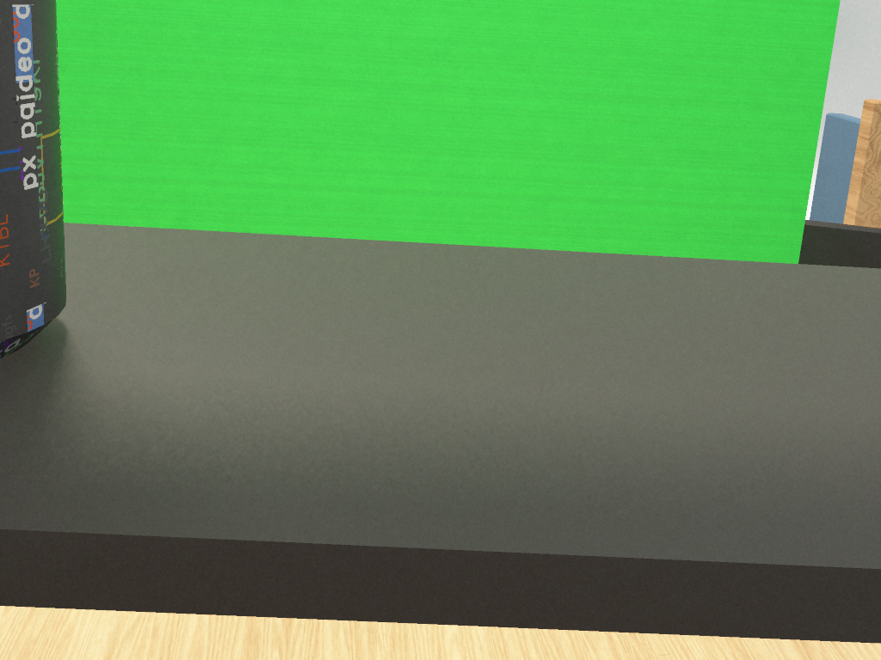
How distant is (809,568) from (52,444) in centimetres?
11.1

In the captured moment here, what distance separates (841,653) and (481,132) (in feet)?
1.492

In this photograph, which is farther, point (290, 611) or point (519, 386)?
point (519, 386)

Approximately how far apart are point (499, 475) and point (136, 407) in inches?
2.47

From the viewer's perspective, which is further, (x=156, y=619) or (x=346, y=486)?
(x=156, y=619)

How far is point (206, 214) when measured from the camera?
877 mm

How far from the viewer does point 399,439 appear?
18.4 cm

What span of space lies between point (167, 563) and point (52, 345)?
0.273 ft

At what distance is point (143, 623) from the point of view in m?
0.625

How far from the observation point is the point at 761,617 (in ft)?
0.502

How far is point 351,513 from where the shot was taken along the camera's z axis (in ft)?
0.516

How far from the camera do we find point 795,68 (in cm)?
88.4

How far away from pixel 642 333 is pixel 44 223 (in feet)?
0.414

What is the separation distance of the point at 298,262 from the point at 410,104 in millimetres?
595

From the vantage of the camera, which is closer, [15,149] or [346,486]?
[346,486]

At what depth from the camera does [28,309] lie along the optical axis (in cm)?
20.4

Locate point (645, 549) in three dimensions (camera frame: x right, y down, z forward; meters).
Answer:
(0.028, 0.030, 0.152)

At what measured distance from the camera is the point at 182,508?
0.510ft

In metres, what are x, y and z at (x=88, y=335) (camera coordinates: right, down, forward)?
(-0.070, 0.001, 0.224)

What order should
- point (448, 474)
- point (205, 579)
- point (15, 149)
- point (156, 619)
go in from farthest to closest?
point (156, 619), point (15, 149), point (448, 474), point (205, 579)

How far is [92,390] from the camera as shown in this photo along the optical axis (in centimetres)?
19.6

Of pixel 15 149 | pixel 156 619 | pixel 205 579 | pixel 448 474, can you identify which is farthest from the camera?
pixel 156 619

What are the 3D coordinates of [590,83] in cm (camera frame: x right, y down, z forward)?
(11.6, -19.0, 87.3)
